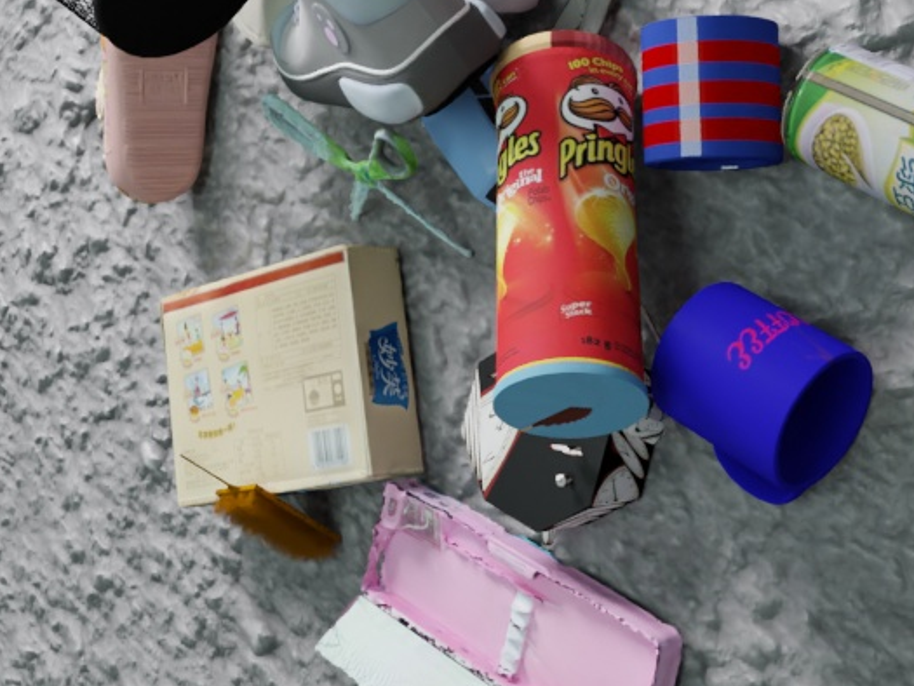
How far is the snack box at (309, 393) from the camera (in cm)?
110.7
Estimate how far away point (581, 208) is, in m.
0.838
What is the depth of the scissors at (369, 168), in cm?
103.5
